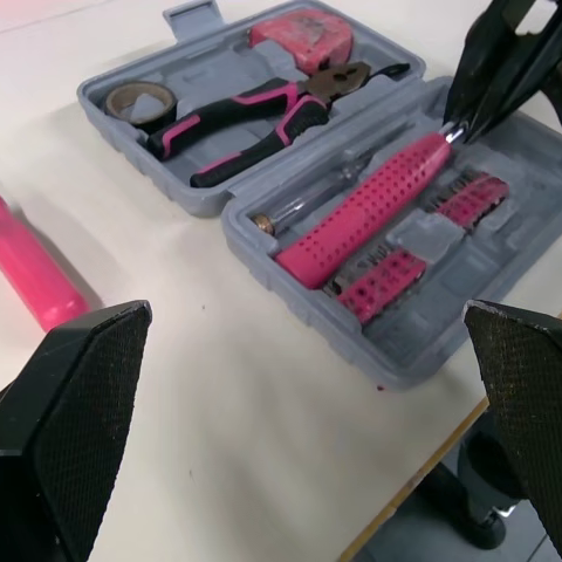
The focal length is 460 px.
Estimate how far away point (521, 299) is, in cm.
22.2
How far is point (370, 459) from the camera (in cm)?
17.6
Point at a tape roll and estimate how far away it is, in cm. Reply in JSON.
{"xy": [135, 98], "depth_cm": 28.2}
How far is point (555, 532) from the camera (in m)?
0.071
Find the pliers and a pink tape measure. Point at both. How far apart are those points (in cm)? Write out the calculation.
Pliers: at (244, 117), depth ≈ 27.5 cm
Pink tape measure: at (301, 28), depth ≈ 31.7 cm
Difference across the image ≈ 8.5 cm
Depth difference = 31.7 - 27.5 = 4.2 cm
Distance = √(difference across the image² + depth difference²) = √(8.5² + 4.2²) = 9.5 cm
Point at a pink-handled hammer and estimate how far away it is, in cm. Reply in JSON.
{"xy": [365, 211], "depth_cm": 22.5}
